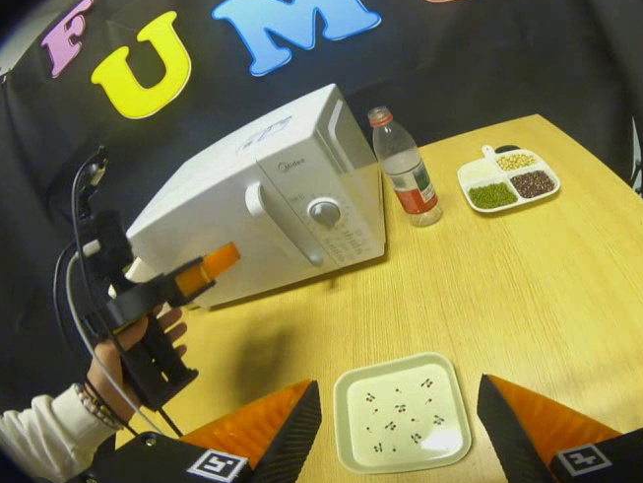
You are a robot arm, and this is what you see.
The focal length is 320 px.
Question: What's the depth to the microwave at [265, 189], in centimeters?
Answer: 39.9 centimetres

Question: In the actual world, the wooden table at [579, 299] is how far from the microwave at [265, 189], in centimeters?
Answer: 41.0 centimetres

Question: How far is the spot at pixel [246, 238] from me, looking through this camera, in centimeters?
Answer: 46.4 centimetres

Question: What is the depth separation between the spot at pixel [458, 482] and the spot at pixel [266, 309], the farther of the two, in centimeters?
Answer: 34.1 centimetres

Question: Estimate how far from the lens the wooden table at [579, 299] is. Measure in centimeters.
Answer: 26.3 centimetres

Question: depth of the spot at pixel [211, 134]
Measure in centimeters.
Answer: 78.4 centimetres

